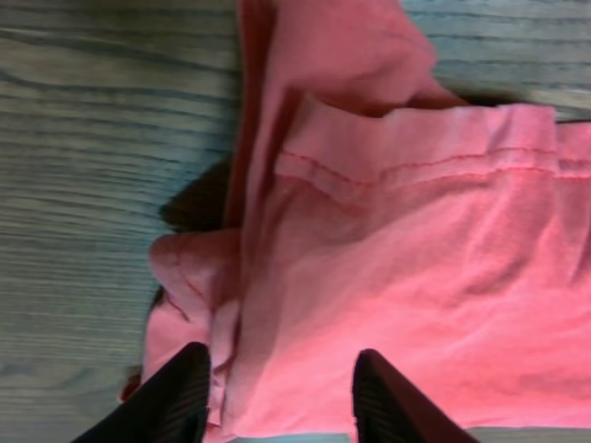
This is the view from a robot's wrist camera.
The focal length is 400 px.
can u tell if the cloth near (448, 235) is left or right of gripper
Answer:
Right.
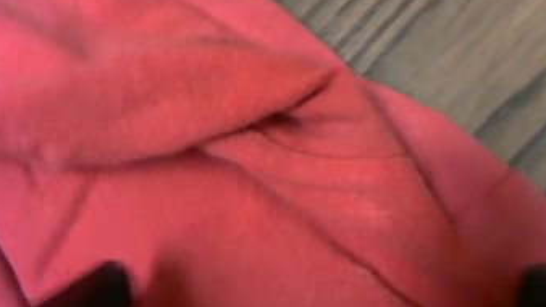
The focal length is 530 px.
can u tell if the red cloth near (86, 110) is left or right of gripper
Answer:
Left.
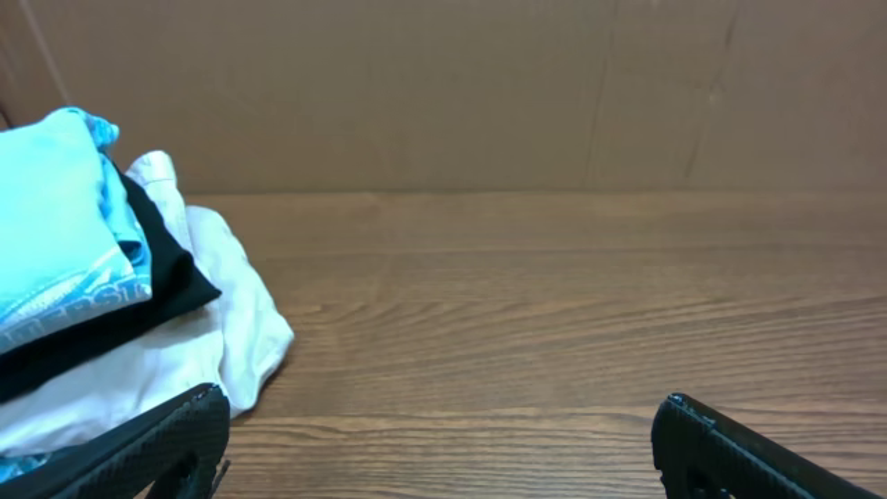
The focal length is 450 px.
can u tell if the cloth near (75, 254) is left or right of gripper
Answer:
Left.
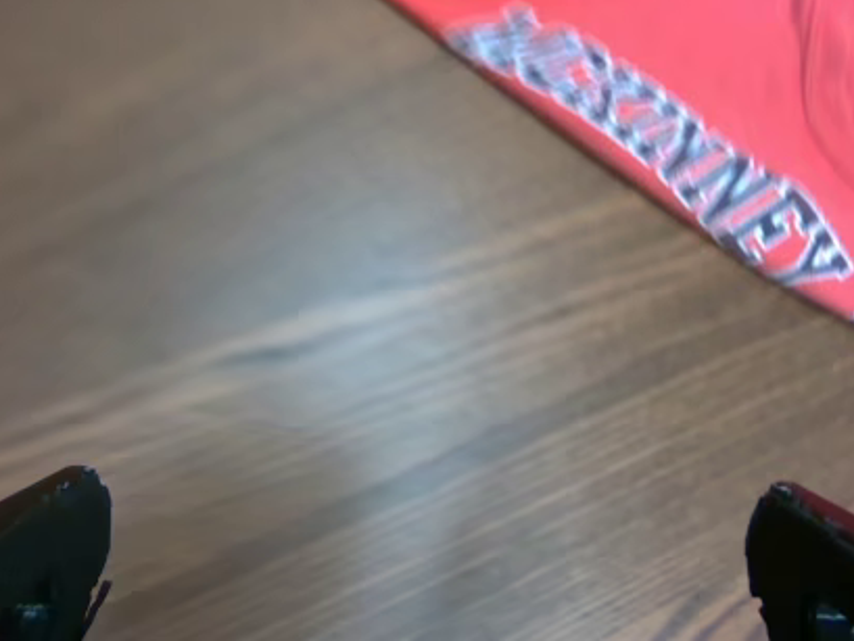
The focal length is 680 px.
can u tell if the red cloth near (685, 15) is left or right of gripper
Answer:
Right.
